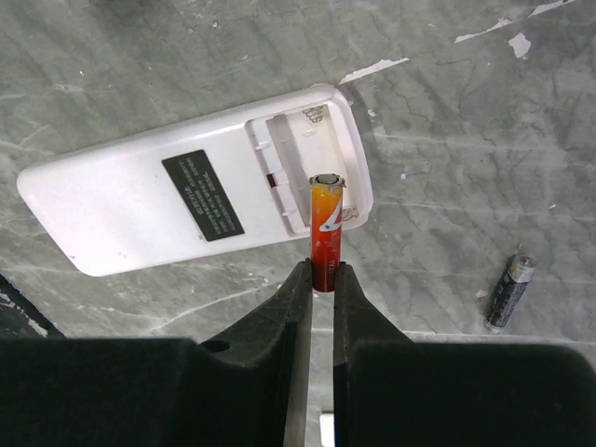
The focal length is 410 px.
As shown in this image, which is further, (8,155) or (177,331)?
(177,331)

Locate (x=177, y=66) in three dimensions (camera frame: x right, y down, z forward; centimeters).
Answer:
(-4.2, -5.6, 14.8)

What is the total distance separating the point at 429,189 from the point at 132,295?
15.7 cm

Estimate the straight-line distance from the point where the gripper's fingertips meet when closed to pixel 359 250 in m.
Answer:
0.037

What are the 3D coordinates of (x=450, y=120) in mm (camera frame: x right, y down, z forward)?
(56, -38, 143)

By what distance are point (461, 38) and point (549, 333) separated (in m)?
0.154

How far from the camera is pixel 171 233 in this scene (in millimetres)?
167

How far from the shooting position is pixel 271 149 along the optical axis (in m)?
0.144

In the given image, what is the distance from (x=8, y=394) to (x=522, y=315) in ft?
0.681

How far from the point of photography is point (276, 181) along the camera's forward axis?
151 millimetres

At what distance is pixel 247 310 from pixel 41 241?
0.334ft

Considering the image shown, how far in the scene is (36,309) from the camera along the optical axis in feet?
0.761

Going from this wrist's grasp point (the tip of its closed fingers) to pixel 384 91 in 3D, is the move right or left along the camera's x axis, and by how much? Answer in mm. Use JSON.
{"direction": "right", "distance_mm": 21}

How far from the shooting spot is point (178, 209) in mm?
160

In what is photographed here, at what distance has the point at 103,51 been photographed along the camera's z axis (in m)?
0.149

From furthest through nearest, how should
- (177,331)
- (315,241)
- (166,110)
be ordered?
(177,331), (166,110), (315,241)

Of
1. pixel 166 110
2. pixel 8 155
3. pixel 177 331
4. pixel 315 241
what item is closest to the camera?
pixel 315 241

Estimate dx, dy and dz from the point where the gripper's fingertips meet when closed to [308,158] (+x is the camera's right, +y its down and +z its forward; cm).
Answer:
(-0.6, -4.2, 0.1)

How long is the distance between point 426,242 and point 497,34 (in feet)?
0.282

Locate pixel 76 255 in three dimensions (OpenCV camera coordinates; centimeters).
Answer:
(-9.3, 1.4, 18.0)

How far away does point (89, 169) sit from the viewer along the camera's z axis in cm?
15.7

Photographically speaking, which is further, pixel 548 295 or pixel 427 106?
pixel 548 295

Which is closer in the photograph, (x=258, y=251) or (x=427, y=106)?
(x=427, y=106)

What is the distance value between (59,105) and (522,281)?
20.2 cm

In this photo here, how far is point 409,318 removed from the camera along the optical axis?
20.0 centimetres

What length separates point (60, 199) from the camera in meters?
0.166

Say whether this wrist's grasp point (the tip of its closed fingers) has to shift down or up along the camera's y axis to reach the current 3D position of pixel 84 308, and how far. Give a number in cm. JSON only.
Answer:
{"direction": "down", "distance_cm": 2.7}
